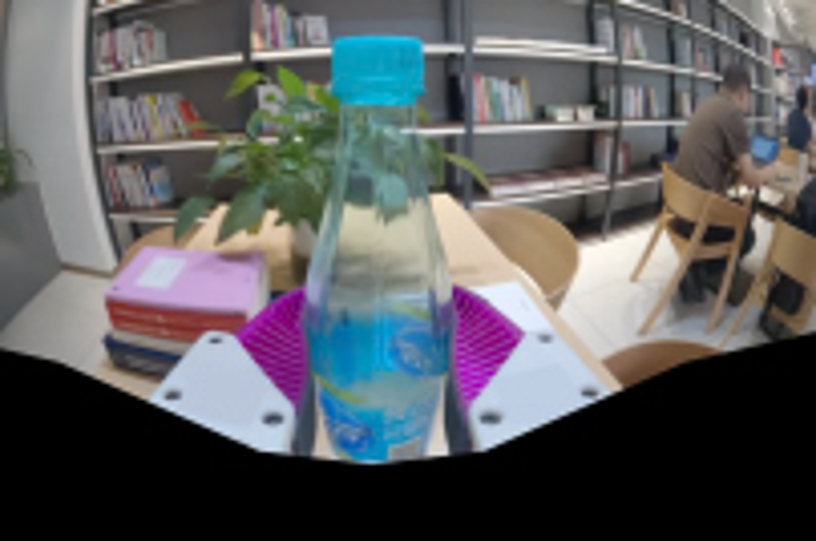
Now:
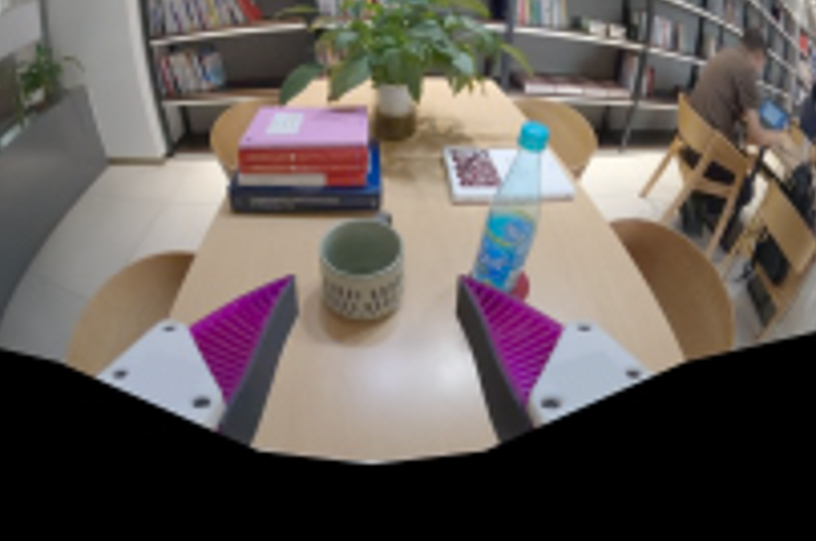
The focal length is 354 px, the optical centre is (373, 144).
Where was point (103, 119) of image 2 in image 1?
[54, 222]
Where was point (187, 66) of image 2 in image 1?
[134, 179]
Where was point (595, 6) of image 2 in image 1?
[560, 89]
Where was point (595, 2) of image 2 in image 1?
[560, 85]
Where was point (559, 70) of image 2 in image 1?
[527, 167]
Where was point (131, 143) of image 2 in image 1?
[82, 251]
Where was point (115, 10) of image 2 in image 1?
[63, 109]
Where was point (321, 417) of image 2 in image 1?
out of view
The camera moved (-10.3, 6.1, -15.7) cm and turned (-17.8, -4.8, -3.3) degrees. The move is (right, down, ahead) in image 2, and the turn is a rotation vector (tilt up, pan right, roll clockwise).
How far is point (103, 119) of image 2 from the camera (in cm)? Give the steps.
In image 1: (54, 222)
Lens distortion: too large to triangulate
Depth by eye ≈ 197.9 cm
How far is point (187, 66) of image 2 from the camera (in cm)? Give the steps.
In image 1: (134, 179)
Lens distortion: too large to triangulate
Depth by eye ≈ 203.4 cm
